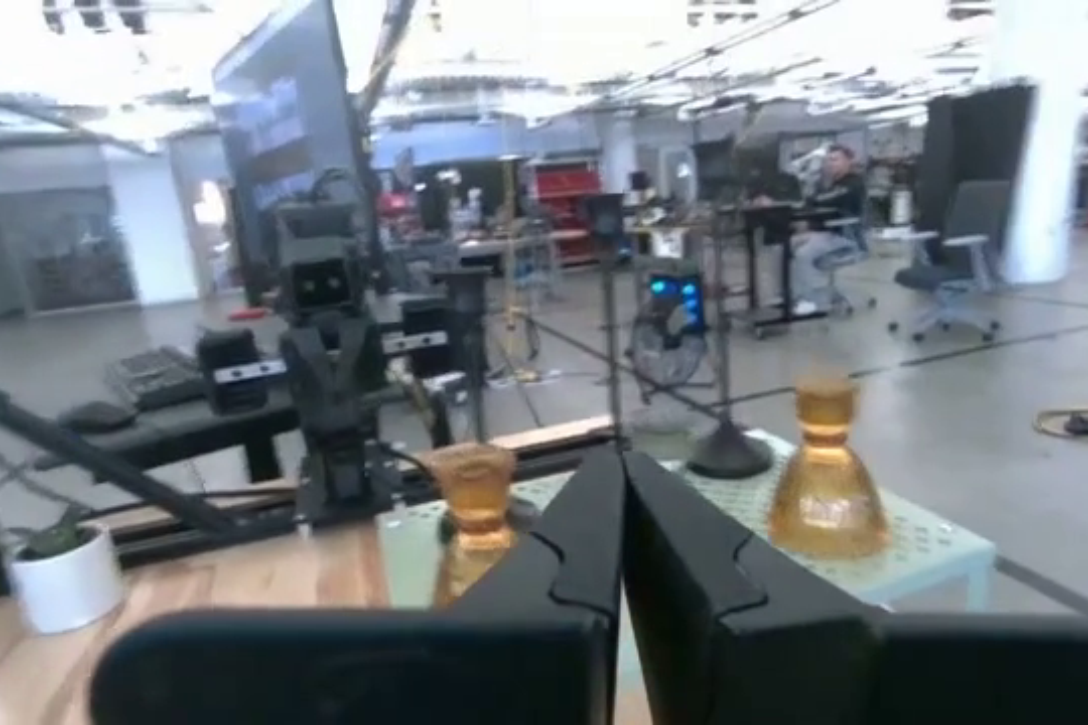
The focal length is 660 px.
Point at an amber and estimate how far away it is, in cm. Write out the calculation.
Pixel: (829, 524)
Endpoints: (829, 377), (829, 556)
Span in pixels = 556 − 377 = 179 px
Physical span ≈ 9.9 cm
Distance from the camera = focal length × physical span / span in pixels = 660 × 9.9 / 179 = 36.5 cm
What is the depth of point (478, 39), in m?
5.019
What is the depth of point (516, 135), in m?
5.232
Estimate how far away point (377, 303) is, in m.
0.535
